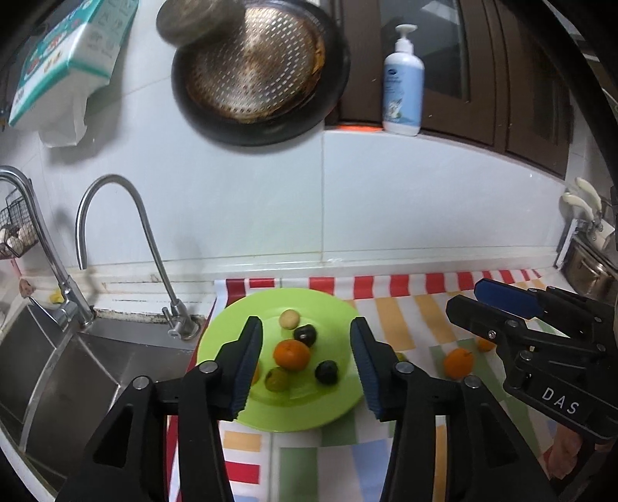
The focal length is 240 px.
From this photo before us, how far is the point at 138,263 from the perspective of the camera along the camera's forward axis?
36.9cm

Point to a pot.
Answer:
[587,267]

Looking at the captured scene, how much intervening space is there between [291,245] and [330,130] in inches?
7.15

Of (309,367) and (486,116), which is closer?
(309,367)

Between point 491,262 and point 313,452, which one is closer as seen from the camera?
point 313,452

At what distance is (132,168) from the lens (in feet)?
0.90

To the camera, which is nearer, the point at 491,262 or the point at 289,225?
the point at 289,225

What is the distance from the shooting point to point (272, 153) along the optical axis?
288 mm

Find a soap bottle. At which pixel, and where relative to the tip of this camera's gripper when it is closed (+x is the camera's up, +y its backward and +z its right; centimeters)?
(403, 85), offset (28.0, -11.1, 13.5)

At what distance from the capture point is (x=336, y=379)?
23.8 cm

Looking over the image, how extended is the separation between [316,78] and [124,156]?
0.991ft

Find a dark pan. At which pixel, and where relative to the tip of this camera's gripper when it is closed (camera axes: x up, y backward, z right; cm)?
(259, 70), offset (24.4, -6.1, -5.1)

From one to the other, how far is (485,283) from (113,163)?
0.49 m

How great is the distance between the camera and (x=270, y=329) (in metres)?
0.31

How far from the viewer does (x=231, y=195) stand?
0.32m

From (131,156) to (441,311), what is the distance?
1.794ft

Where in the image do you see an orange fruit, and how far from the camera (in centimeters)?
(458, 362), 22.1 centimeters

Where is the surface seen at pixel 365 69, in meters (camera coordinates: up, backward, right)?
(0.305, -0.274, 0.093)

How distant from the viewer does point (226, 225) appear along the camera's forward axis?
0.34 m

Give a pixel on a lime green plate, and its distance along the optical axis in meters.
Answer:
(332, 309), 0.329 meters

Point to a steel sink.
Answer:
[77,371]

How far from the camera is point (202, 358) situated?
0.25 meters

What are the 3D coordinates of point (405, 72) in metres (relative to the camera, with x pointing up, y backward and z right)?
(0.263, -0.228, 0.137)
